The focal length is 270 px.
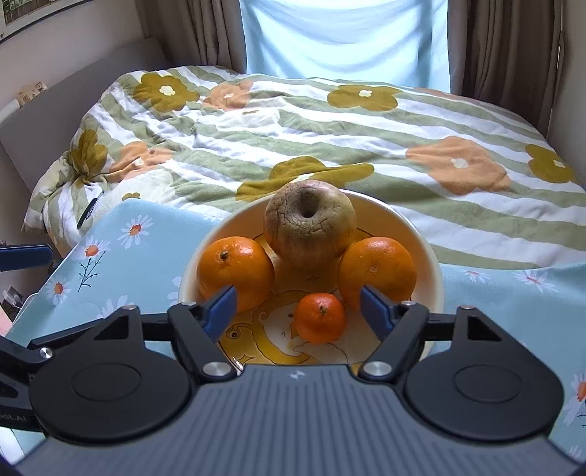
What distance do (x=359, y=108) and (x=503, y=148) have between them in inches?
19.54

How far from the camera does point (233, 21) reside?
1.153 m

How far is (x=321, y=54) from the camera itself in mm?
1247

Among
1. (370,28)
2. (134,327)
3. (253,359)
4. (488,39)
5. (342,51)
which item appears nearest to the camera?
(134,327)

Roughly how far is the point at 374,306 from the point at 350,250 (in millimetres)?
86

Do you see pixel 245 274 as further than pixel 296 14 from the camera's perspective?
No

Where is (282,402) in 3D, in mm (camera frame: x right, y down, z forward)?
(-3, 36, 47)

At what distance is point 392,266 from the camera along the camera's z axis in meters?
0.174

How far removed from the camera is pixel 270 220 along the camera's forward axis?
20.6 cm

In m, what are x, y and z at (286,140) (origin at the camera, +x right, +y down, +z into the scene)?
(-0.029, -0.253, 0.777)

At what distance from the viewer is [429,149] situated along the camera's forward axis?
65.6 cm

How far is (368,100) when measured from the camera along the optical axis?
867 mm

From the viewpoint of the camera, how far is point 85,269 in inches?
10.63

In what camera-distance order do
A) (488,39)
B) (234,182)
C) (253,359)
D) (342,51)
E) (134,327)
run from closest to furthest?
(134,327) → (253,359) → (234,182) → (488,39) → (342,51)

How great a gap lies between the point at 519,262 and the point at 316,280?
42.7 centimetres

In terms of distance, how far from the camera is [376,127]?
29.67 inches

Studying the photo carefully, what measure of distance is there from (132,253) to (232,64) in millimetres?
1484

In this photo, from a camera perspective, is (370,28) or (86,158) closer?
(86,158)

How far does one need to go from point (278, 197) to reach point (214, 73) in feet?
4.517

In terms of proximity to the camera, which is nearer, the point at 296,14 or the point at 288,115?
the point at 288,115

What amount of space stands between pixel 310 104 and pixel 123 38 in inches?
49.22

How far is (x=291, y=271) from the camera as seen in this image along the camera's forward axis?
0.231m

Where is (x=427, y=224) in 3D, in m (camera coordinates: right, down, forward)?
(0.256, -0.003, 0.488)
